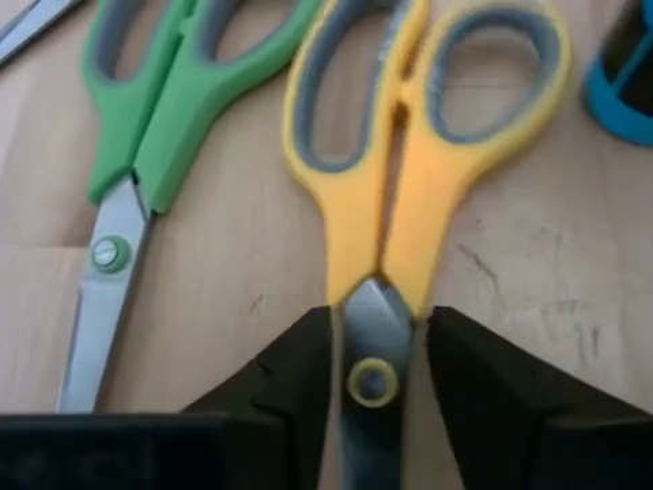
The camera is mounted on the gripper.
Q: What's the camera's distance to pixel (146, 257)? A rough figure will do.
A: 11 cm
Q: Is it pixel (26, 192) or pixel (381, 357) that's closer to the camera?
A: pixel (381, 357)
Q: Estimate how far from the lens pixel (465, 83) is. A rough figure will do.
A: 11 cm
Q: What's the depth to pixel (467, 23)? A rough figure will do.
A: 10 cm
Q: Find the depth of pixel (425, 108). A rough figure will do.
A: 10 cm
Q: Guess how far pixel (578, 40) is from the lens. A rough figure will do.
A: 10 cm
